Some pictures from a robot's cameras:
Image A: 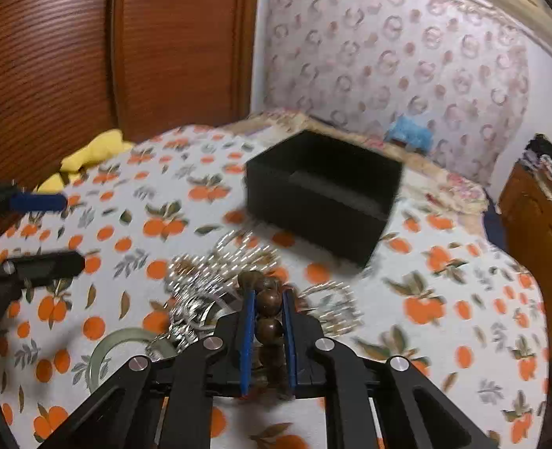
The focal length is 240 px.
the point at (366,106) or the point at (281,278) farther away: the point at (366,106)
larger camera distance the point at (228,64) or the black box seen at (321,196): the point at (228,64)
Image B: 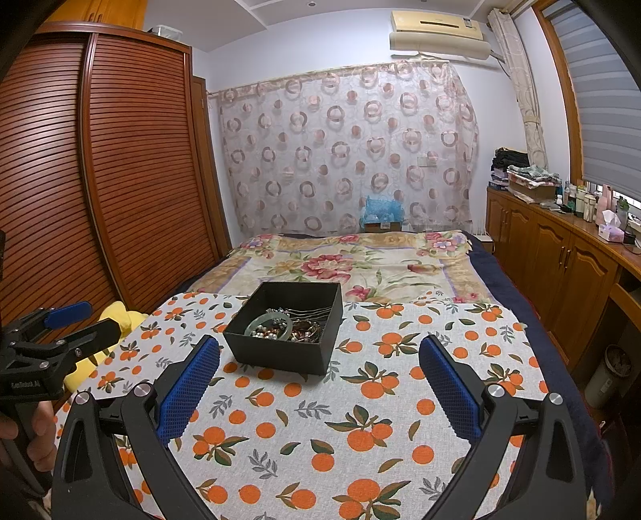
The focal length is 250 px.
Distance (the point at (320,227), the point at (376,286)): 137.3 centimeters
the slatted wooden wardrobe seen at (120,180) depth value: 72.5 centimeters
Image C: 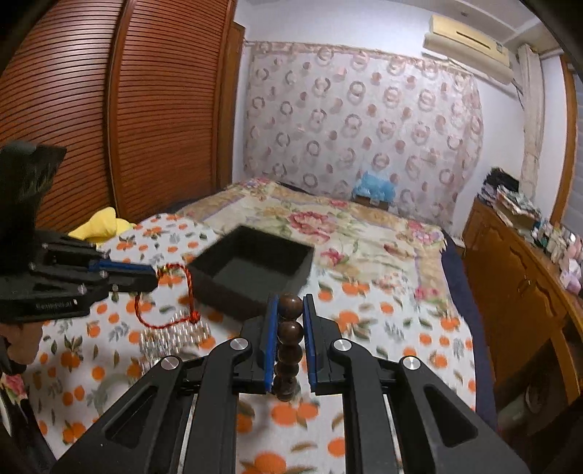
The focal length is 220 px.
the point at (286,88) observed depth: 177.8 centimeters
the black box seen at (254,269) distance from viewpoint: 35.2 centimeters
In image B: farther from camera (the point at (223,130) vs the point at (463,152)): the point at (223,130)
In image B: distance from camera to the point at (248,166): 212.4 centimeters
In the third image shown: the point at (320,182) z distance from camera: 212.0 centimeters
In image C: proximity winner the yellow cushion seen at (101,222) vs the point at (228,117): the yellow cushion seen at (101,222)
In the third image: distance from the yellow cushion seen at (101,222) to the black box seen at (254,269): 59.4 centimeters
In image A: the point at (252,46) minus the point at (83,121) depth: 117.0 centimeters
